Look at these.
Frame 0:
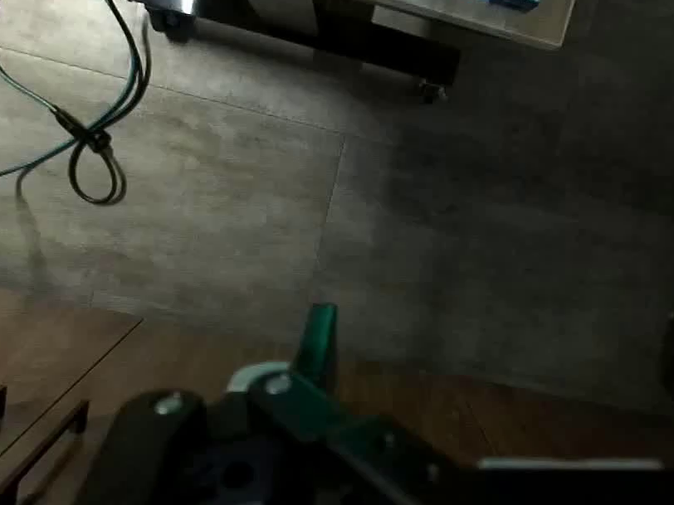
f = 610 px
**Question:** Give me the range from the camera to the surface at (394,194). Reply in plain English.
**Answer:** 4.2 ft.

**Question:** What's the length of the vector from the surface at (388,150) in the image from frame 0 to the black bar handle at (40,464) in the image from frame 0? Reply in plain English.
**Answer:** I'd say 2.8 ft.

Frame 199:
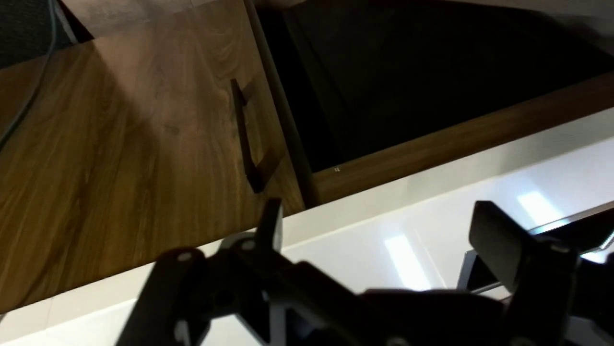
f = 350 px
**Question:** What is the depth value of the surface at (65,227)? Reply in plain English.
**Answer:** It's roughly 1.5 ft from the lens.

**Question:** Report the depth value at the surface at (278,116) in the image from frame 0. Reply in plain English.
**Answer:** Depth: 4.1 ft.

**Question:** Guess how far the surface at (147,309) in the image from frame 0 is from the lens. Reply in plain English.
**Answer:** I'd estimate 4.4 ft.

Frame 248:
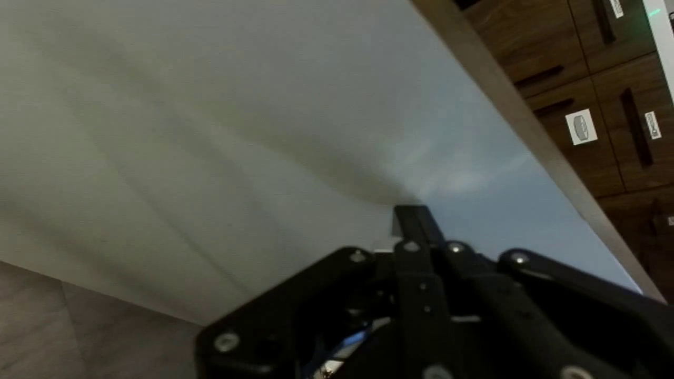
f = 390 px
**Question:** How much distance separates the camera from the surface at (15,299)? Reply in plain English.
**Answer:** The depth is 2.0 ft.

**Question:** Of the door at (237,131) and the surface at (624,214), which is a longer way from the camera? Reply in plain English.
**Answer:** The surface at (624,214) is further away.

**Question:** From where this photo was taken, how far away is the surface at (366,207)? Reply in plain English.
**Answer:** 0.6 ft.

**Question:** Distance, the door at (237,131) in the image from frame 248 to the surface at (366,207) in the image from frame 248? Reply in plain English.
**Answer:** Around 0.2 ft, point to point.

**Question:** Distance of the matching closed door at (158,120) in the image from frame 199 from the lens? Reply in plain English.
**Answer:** That's 1.9 ft.

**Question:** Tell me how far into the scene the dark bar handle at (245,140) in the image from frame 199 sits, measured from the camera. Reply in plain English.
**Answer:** It's about 1.5 ft away.

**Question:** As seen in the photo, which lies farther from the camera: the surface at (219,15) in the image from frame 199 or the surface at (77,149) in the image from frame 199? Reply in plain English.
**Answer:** The surface at (219,15) in the image from frame 199 is deeper.

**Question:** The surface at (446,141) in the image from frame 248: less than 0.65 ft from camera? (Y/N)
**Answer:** Y.

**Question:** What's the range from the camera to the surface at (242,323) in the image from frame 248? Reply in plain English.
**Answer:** Maybe 0.3 ft.

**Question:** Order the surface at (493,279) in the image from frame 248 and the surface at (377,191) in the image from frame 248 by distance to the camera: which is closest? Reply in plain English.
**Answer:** Going with the surface at (493,279) in the image from frame 248.

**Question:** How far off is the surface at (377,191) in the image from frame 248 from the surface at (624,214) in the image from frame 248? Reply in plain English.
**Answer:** It comes to 4.4 ft.

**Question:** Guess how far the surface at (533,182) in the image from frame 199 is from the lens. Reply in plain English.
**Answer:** Its depth is about 1.2 ft.

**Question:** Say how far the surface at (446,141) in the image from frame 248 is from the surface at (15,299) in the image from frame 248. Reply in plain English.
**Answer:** The distance is about 2.5 ft.

